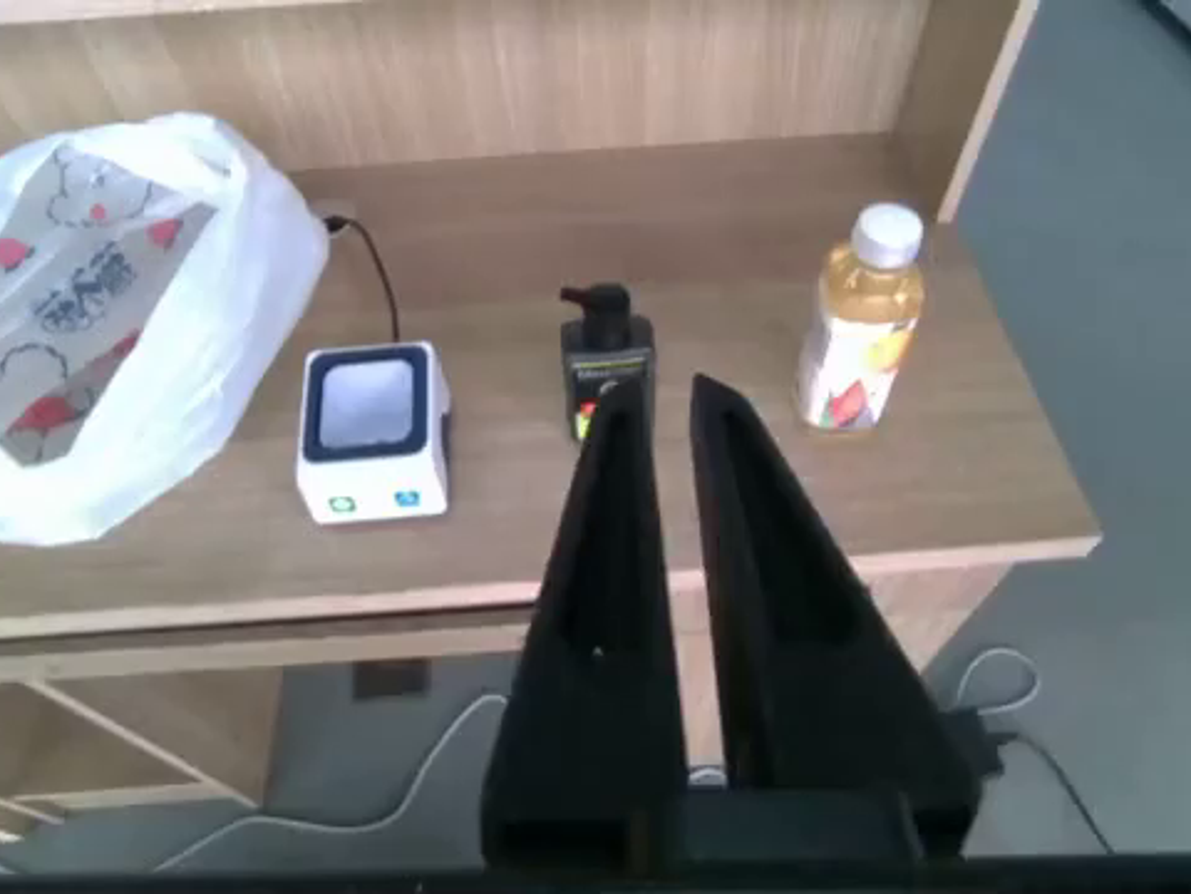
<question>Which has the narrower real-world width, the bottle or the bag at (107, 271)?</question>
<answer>the bottle</answer>
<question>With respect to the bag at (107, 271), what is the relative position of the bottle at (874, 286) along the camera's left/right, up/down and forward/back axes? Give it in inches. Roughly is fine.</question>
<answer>22 inches to the right, 2 inches down and 6 inches back</answer>
